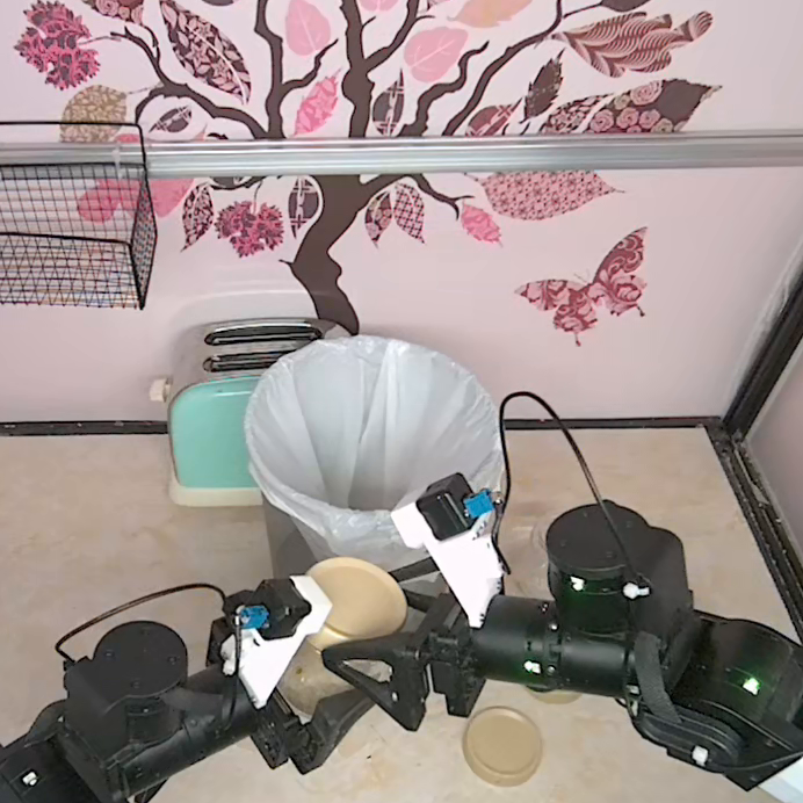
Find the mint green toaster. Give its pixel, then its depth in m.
(209, 405), 1.025 m
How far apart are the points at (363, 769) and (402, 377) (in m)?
0.43
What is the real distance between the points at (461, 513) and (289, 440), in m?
0.45
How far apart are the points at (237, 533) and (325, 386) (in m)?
0.27
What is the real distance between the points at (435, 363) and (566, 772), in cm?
46.6
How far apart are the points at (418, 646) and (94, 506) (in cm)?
73.1
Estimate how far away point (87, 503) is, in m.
1.15
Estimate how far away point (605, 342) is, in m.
1.19
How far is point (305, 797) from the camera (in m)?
0.90
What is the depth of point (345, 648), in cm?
55.8
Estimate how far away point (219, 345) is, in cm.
110.5
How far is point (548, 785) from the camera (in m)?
0.90
